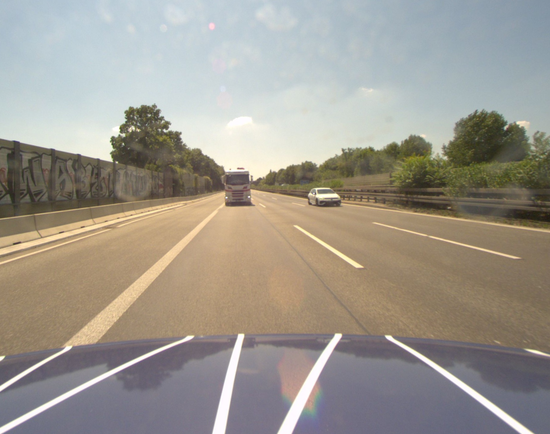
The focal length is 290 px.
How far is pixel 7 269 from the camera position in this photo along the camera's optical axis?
5950mm

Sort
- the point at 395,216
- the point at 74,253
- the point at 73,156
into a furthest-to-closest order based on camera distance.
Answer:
the point at 395,216 > the point at 73,156 > the point at 74,253

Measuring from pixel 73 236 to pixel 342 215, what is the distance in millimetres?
13899

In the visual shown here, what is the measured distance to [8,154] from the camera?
859 cm

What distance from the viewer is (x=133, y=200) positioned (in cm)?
2005

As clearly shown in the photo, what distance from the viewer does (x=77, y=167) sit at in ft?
41.7

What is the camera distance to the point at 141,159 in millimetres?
33996

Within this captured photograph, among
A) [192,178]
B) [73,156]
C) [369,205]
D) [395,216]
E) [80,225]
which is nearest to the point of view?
[80,225]

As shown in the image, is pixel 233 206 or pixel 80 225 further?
pixel 233 206

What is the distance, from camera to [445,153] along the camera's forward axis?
53013 millimetres

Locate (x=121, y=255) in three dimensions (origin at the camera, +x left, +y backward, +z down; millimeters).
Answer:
(4061, -7169, 1011)

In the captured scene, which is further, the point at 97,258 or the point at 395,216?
the point at 395,216

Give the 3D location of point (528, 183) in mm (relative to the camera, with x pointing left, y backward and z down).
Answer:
(-8437, -10816, -1210)

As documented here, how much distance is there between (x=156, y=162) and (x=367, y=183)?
163 ft

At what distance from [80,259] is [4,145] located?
18.6ft

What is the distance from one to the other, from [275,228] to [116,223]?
7.88 meters

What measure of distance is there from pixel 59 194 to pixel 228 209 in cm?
1242

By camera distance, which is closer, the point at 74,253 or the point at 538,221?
the point at 538,221

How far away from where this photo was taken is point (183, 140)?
4930 centimetres

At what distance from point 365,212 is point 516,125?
155 ft

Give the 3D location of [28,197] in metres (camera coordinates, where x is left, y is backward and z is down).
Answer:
(9.26, -9.63, -0.69)

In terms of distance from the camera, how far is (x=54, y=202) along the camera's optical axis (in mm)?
11051

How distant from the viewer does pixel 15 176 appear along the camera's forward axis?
8909 mm
